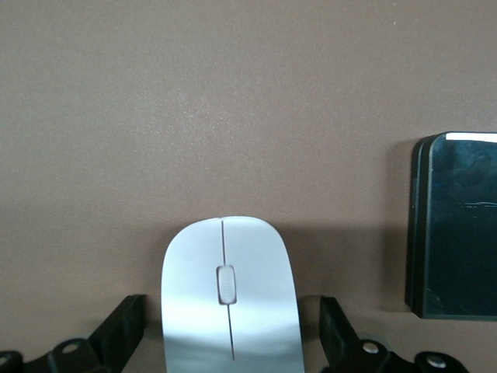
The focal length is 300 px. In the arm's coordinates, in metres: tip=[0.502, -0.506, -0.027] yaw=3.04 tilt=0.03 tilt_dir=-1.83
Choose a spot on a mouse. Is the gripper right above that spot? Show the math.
Mouse: at (231, 300)
Where the gripper would land: (232, 303)
Offset right in the image ≈ 0.002 m
Offset up in the image ≈ 0.016 m
Image right, in the arm's axes = (cos(yaw), sin(yaw)) = (cos(3.04), sin(3.04)) = (-0.995, 0.101)
Image up, in the arm's axes = (-sin(yaw), cos(yaw)) = (-0.101, -0.995)
Move = offset right × image right + offset up × image up = 0.002 × (-0.995, 0.101) + 0.016 × (-0.101, -0.995) = (-0.004, -0.016) m
New position = tip + move = (0.502, -0.506) + (-0.004, -0.016) = (0.498, -0.522) m
Length of the move = √((-0.004)² + (-0.016)²) = 0.016 m
Lined up (within 0.02 m)? 0.016 < 0.02, so yes
